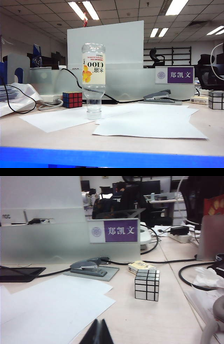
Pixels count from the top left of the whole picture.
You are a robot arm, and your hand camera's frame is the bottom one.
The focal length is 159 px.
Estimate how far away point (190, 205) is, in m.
1.676
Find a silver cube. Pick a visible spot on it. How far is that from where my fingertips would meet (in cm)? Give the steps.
Where the fingertips would meet: at (99, 321), depth ~ 9.6 cm
Silver cube: at (147, 285), depth ~ 38.4 cm
Ahead = object depth - fingertip depth = 38.4 - 9.6 = 28.8 cm
Right of the fingertips ~ 8.9 cm
Down from the fingertips ~ 2.4 cm
Total distance = sqrt(ahead**2 + right**2 + down**2) = sqrt(28.8**2 + 8.9**2 + 2.4**2) = 30.2 cm
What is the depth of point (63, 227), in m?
0.600
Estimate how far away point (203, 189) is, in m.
0.658
